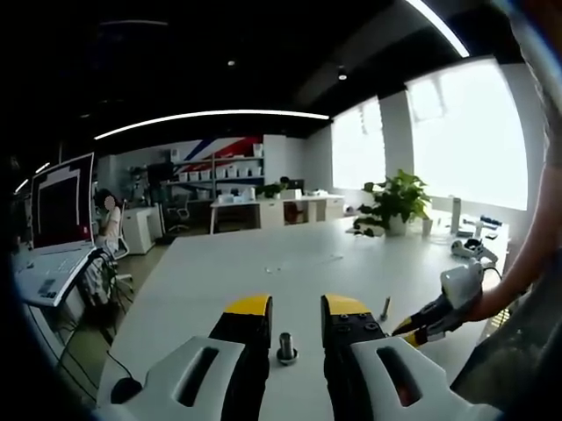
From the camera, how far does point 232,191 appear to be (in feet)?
16.037

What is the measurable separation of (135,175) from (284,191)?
3546 millimetres

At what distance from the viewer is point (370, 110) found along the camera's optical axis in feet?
9.547

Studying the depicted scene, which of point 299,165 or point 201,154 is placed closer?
point 201,154

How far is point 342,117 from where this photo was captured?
3720 millimetres

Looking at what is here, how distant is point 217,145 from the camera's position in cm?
481.1

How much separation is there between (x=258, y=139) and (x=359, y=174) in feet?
10.579

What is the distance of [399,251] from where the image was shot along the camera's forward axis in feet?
2.221

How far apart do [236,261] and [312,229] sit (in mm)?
554

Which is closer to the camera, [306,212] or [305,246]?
[305,246]

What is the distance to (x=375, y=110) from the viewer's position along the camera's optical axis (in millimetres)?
2777

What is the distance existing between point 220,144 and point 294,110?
2360 millimetres

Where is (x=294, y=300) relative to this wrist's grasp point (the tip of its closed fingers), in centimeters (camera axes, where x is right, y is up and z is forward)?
(0.7, -15.9, 29.9)

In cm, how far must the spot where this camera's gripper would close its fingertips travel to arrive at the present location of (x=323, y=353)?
23.5

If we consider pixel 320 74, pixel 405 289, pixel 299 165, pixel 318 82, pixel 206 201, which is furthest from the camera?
pixel 299 165

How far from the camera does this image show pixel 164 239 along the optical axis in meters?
3.025

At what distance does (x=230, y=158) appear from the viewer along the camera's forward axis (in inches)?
186.90

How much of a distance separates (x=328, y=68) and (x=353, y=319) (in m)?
3.116

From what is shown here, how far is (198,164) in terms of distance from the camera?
4.588 m

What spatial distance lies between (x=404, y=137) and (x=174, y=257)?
2978 millimetres

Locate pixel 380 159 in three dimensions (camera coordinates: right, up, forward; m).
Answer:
(1.528, 0.973, 2.891)

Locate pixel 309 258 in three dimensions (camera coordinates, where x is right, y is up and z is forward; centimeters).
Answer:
(6.2, -16.2, 68.4)

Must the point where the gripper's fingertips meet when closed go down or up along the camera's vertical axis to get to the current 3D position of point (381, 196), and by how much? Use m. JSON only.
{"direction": "up", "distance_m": 0.152}

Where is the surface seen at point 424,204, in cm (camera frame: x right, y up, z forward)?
(75.3, 5.9, 87.2)

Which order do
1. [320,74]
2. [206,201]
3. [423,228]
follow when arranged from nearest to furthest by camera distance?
1. [423,228]
2. [320,74]
3. [206,201]

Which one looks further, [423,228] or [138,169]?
[138,169]

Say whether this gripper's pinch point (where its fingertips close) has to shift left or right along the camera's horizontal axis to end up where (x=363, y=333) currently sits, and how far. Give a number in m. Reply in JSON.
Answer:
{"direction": "right", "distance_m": 0.034}
